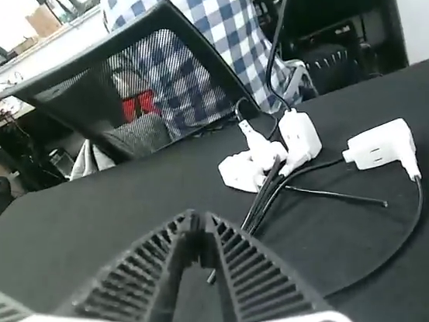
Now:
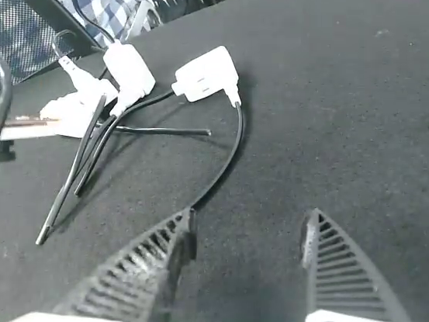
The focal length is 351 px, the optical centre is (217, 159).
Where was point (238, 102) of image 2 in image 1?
[418, 176]
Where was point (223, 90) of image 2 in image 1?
[398, 161]
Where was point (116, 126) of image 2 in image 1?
[285, 185]
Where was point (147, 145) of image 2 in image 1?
[314, 207]
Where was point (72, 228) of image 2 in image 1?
hidden
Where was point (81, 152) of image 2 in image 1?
[254, 205]
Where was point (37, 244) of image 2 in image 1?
[208, 283]
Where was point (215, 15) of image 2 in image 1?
[385, 85]
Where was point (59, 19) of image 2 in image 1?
[231, 85]
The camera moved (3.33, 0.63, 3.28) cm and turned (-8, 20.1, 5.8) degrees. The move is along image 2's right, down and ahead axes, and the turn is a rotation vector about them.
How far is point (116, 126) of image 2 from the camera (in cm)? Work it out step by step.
Same point in image 1: (285, 185)
Lens distortion: small
Corrected for the turn = (285, 185) rotated by (8, -20.1, -5.8) degrees = (160, 135)
Parallax in x = 160 − 116 = 44 px
Pixels from centre = 160 − 217 = -57 px
Depth = (focal length × move right − pixels from centre × move ahead) / parallax = (351 × 3.33 − (-57) × 3.28) / 44 = (1168.83 − (-186.96)) / 44 = 1355.79 / 44 = 30.8 cm
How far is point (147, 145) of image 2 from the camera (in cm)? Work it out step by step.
Same point in image 1: (314, 207)
Lens distortion: small
Corrected for the turn = (314, 207) rotated by (8, -20.1, -5.8) degrees = (190, 153)
Parallax in x = 190 − 147 = 43 px
Pixels from centre = 190 − 217 = -27 px
Depth = (focal length × move right − pixels from centre × move ahead) / parallax = (351 × 3.33 − (-27) × 3.28) / 43 = (1168.83 − (-88.56)) / 43 = 1257.39 / 43 = 29.2 cm
